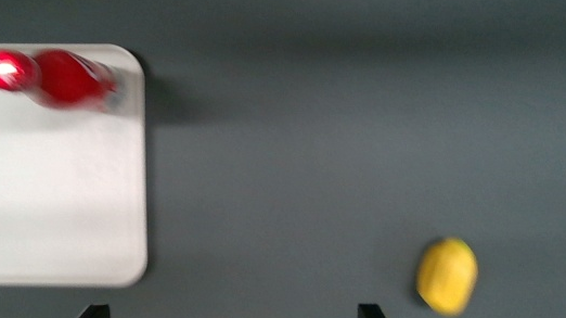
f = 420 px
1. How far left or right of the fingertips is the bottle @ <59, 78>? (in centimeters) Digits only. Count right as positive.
-14.7
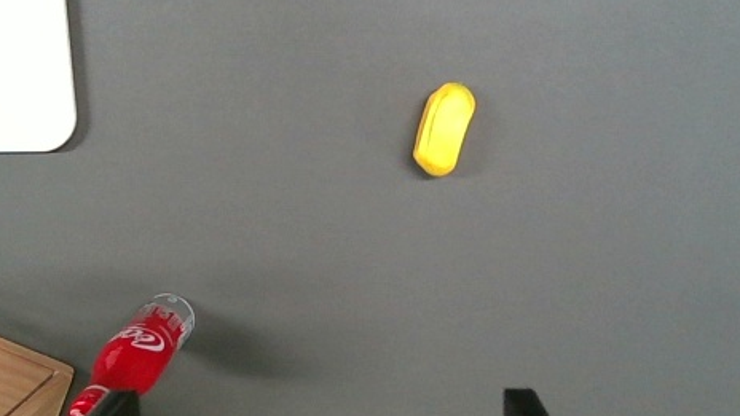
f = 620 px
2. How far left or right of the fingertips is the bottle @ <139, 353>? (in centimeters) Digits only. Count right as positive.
-16.8
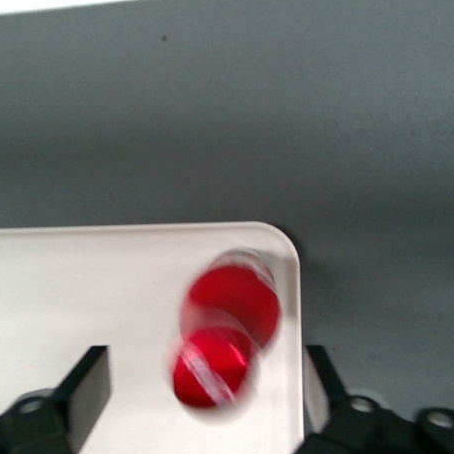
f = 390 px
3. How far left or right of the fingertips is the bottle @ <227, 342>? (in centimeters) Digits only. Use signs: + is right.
1.0
